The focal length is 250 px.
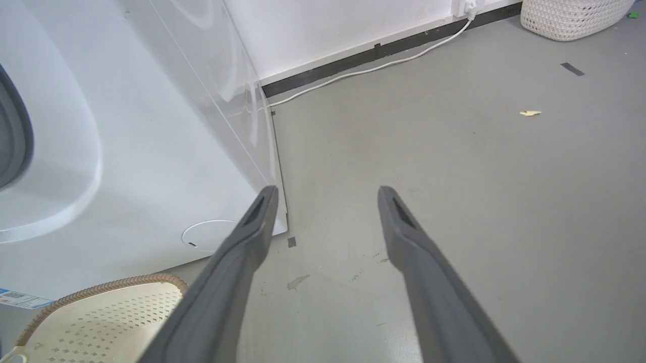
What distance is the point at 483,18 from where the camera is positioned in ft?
2.601

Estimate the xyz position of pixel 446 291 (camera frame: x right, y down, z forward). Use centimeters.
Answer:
(3.4, 3.0, 6.5)

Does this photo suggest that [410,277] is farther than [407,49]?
No

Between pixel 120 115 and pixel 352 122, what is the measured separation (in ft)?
1.725

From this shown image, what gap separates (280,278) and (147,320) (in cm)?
25.0

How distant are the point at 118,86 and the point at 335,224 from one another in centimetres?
39.8

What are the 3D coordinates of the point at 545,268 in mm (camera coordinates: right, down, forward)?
(353, 142, 370)

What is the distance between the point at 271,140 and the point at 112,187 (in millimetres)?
365

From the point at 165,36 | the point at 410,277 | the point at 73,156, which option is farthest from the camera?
the point at 73,156

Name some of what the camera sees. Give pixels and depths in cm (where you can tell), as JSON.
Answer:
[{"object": "white cable", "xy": [384, 65]}, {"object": "white woven container", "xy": [570, 15], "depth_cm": 61.9}, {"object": "basket", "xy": [101, 312], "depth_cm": 38.9}]

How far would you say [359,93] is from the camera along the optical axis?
739mm

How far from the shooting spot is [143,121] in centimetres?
24.6

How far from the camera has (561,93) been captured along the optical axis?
22.36 inches

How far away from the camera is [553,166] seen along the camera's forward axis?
467mm

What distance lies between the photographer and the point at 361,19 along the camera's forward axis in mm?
717

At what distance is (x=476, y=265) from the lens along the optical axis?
399 millimetres

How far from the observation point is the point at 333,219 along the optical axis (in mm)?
511

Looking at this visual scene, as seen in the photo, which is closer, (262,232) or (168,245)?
(262,232)
